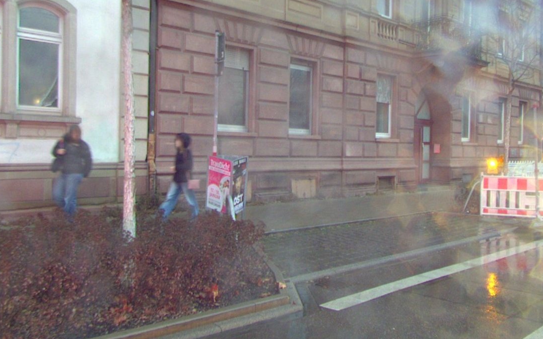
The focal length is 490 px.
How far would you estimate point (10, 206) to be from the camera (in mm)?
8165

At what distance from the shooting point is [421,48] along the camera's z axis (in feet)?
53.6

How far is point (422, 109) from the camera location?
18148 mm

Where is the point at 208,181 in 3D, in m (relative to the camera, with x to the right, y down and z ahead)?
(-1.05, 0.19, 8.14)

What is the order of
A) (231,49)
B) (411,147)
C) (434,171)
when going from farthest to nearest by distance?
(434,171) → (411,147) → (231,49)

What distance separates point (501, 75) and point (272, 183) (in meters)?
13.0

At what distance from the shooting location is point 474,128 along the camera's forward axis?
1961cm

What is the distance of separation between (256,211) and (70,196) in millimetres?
3944

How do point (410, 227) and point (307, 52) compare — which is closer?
point (410, 227)

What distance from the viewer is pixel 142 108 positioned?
383 inches

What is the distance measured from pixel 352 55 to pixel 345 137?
88.1 inches

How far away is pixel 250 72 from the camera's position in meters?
11.9

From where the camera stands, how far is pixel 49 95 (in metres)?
8.73

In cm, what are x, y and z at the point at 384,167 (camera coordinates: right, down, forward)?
(338, -9, 1513)

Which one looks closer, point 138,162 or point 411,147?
point 138,162

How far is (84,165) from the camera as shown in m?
8.13

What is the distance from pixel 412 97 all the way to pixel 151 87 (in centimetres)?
941

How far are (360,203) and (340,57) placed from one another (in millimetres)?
4125

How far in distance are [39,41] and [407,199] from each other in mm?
9835

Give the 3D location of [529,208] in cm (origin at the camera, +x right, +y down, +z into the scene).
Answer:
(584, 85, 1164)

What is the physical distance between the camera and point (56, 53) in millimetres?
8787

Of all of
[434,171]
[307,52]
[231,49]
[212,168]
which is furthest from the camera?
[434,171]

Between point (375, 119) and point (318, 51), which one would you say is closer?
point (318, 51)
